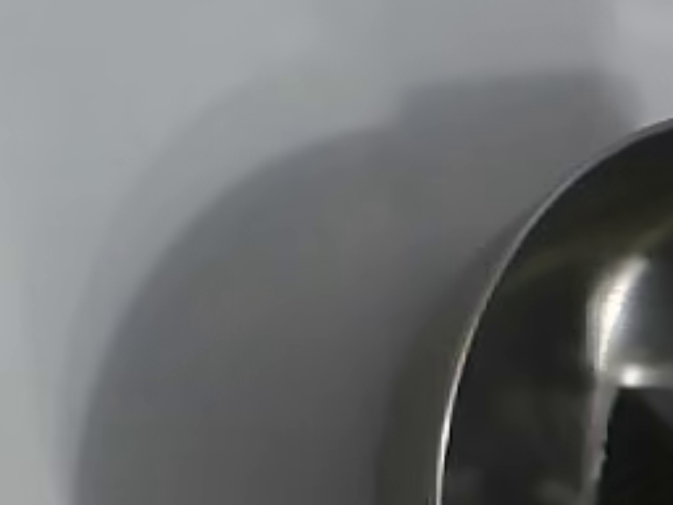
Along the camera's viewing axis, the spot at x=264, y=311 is thirty-eight centimetres out.
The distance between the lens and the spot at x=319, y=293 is thirty-nine centimetres.
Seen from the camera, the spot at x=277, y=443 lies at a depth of thirty-eight centimetres.
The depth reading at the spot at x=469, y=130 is forty-three centimetres.
